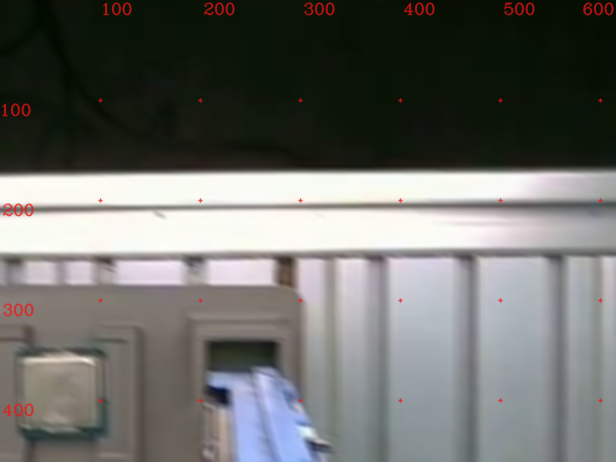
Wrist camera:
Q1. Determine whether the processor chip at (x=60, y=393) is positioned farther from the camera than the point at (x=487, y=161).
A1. nope

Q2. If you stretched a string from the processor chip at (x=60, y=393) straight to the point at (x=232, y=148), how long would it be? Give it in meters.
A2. 0.882 meters

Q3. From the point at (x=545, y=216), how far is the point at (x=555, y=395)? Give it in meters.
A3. 0.080 meters

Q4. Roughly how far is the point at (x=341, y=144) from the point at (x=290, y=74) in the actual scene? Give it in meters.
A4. 0.127 meters

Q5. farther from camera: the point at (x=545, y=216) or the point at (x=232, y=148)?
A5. the point at (x=232, y=148)

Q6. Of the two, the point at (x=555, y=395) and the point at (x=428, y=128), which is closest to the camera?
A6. the point at (x=555, y=395)

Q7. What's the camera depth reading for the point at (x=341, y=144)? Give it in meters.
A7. 1.210 meters

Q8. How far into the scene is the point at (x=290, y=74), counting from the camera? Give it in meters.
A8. 1.201 meters

